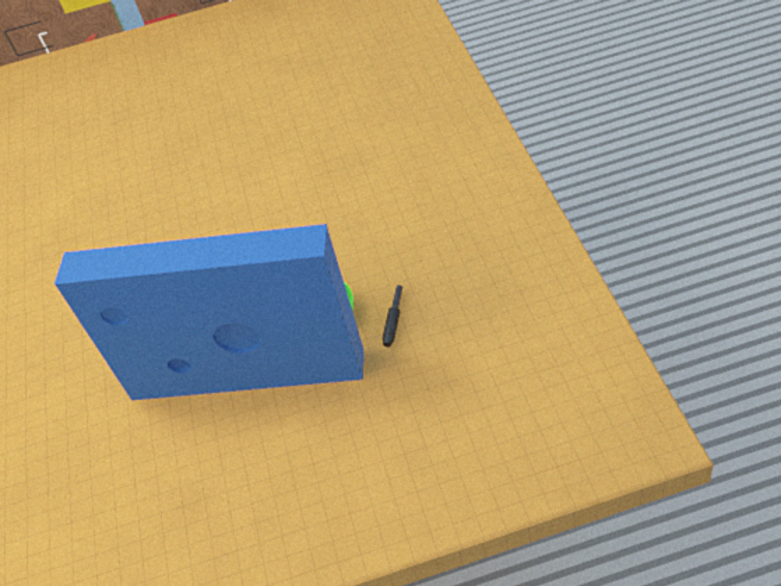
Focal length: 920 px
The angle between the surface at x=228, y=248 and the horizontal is 0°.
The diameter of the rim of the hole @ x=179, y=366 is 2.0 cm.
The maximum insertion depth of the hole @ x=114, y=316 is 0.3 cm.
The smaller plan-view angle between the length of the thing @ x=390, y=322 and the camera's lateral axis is 80°.
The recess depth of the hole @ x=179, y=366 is 0.6 cm.
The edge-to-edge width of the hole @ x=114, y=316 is 2.1 cm.
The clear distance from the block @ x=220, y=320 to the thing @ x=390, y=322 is 1.8 cm.
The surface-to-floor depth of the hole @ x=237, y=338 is 0.5 cm.
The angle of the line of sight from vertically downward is 43°.
